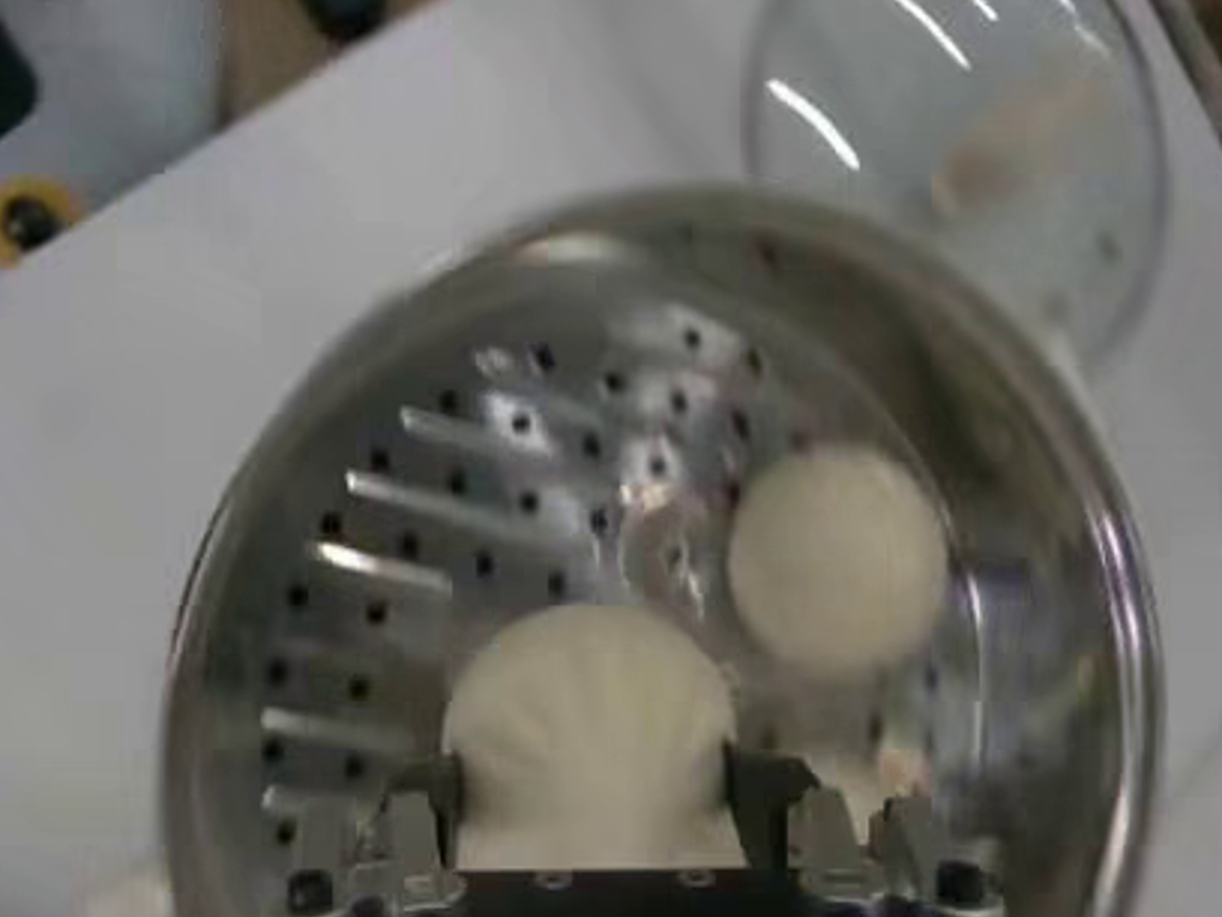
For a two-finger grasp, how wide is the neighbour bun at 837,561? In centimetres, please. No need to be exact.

7 cm

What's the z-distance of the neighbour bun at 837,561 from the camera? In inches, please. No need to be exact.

13 in

